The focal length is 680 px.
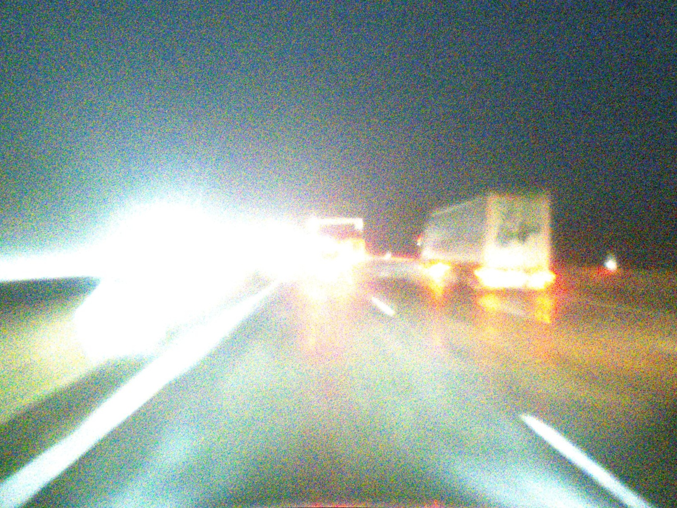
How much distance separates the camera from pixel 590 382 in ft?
27.9

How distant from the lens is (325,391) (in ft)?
24.5

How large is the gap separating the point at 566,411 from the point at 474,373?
2.13m

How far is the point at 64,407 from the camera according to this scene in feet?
22.6

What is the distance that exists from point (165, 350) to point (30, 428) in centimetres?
446

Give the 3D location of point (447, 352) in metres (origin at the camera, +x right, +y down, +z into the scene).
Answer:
(1.71, 1.46, 10.77)

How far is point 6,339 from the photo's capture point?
21.5ft

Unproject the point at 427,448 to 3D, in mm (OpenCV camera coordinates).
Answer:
(716, 1487, 5502)

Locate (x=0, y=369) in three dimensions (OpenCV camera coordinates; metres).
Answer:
(-3.18, 1.04, 6.39)

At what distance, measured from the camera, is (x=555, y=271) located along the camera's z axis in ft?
87.6

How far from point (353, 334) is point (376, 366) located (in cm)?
361

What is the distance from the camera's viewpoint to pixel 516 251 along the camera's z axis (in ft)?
87.5

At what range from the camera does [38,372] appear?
23.1ft

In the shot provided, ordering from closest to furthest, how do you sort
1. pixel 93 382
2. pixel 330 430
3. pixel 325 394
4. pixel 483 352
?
pixel 330 430, pixel 325 394, pixel 93 382, pixel 483 352

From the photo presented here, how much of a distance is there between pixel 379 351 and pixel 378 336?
168cm

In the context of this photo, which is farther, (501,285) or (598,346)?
(501,285)

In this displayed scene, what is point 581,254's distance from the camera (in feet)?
86.6

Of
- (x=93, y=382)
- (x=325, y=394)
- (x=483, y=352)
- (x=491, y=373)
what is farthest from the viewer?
(x=483, y=352)

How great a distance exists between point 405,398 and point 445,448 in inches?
69.7

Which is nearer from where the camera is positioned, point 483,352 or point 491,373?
point 491,373

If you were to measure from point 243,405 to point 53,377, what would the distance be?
85.2 inches

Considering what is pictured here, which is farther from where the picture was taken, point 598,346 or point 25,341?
point 598,346

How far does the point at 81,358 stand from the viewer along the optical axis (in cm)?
830
